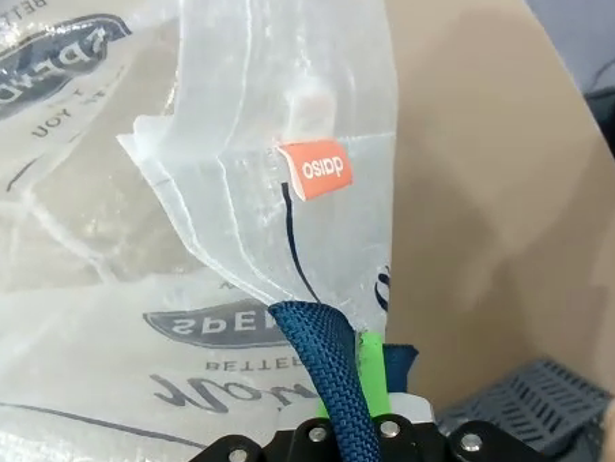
> Taking depth into account, what's the distance between point [483, 383] and point [561, 181]?
About 18.0 cm
> I want to know how far point [606, 244] is from point [612, 41].
About 120.6 cm
> Who's farther from the camera here, point [504, 157] or point [569, 37]?
Point [569, 37]
> How far away from the viewer does point [565, 331] sit?
About 37.5 cm
> Out of point [483, 383] and point [612, 41], which one is the farther away?
Point [612, 41]
> the depth at point [606, 244]?
About 36.8 cm
> How far would I have to move to get from point [565, 331] to point [569, 37] in a straight line?
About 117.8 cm
